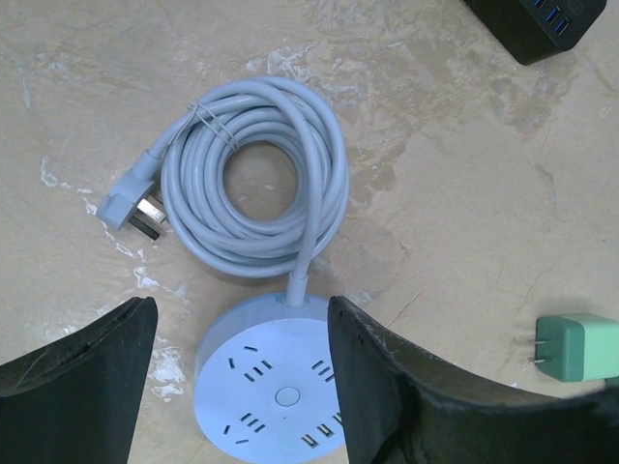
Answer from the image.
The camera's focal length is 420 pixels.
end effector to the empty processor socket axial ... Not in the image.
